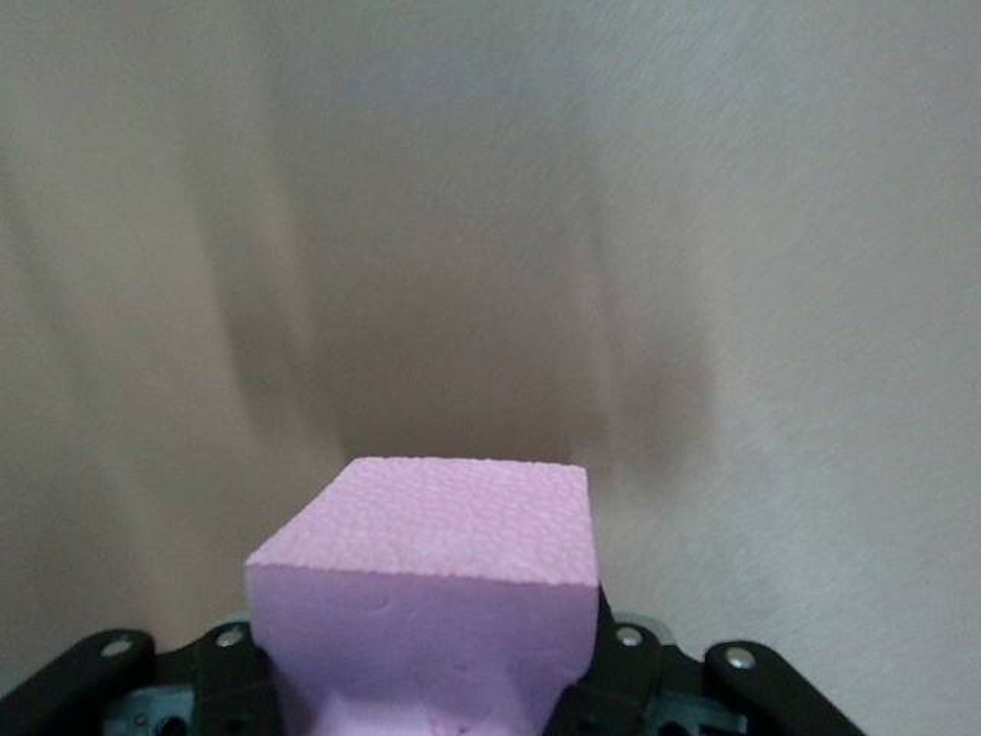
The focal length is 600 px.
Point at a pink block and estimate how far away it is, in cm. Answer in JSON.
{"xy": [423, 601], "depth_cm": 9.7}
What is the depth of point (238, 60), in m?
0.175
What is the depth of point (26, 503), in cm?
22.3
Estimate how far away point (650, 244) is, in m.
0.159
